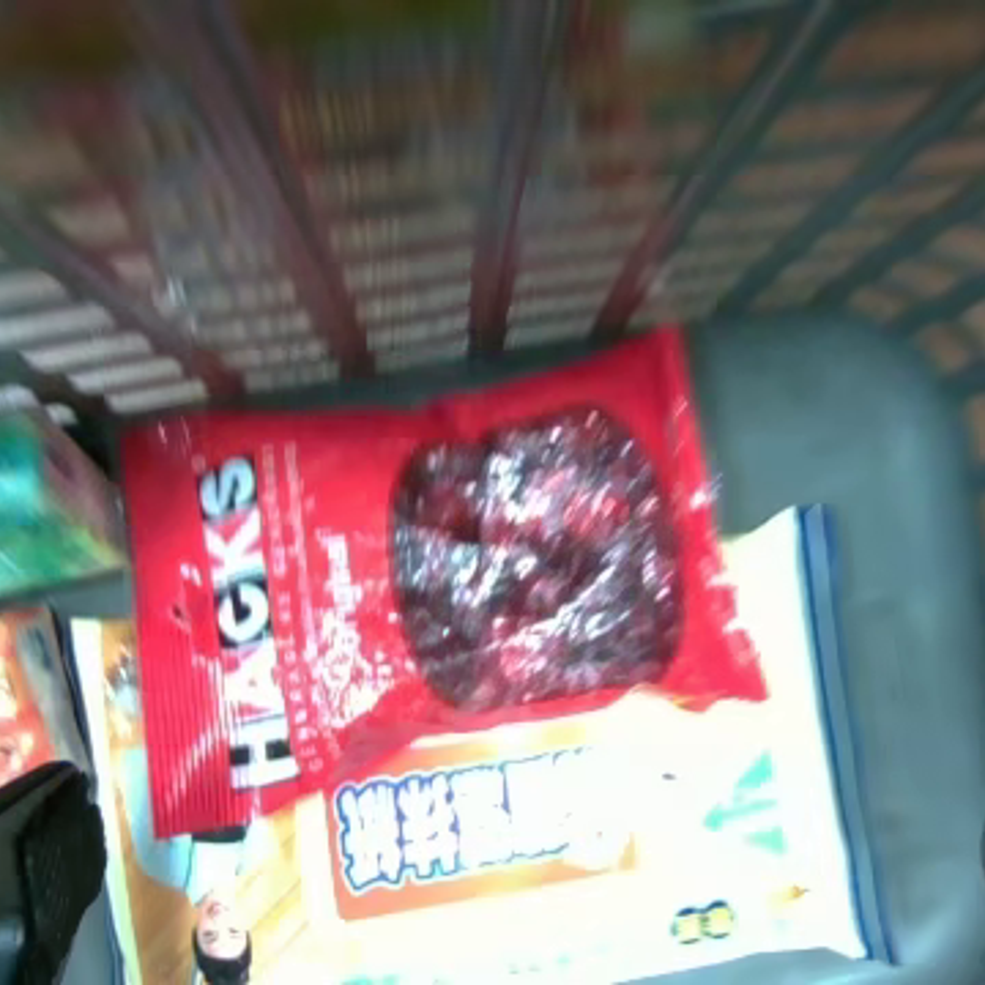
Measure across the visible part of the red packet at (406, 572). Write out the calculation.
Actual span ≈ 16.7 cm
Opposite edges: (139, 636), (708, 500)
Apparent span = √((708 − 139)² + (636 − 500)²) = 585 px
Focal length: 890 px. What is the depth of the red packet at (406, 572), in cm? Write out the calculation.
Depth = focal length × actual span / apparent span = 890 × 16.7 / 585 = 25.4 cm
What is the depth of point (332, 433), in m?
0.255
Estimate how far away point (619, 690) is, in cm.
25.9
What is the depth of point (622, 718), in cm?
26.6
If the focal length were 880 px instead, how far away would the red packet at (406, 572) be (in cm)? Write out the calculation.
Depth = focal length × actual span / apparent span = 880 × 16.7 / 585 = 25.1 cm
